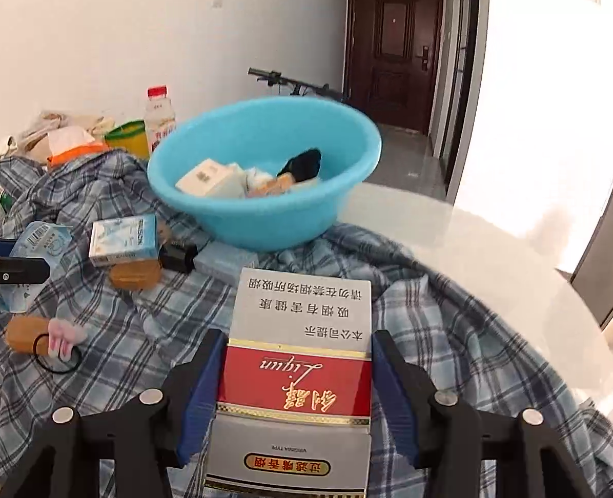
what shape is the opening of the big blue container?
round
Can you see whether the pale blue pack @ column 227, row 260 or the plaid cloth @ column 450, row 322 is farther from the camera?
the pale blue pack
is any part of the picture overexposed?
yes, the right side is very bright and washed out.
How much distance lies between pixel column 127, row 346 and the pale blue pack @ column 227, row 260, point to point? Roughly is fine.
approx. 15 cm
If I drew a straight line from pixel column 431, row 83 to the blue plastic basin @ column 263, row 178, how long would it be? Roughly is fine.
approx. 400 cm
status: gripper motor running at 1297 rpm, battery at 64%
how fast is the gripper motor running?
1297 rpm
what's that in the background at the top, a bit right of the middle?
a dark brown door
